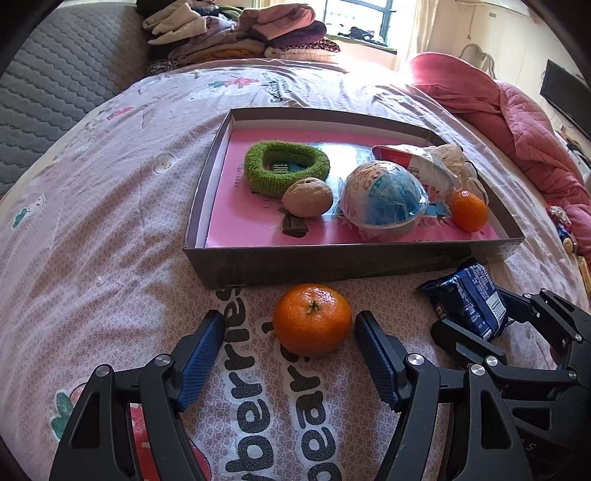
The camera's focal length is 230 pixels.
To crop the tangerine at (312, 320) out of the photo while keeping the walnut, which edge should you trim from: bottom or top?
bottom

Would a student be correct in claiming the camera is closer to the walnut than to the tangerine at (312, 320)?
no

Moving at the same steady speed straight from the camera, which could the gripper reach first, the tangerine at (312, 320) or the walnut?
the tangerine

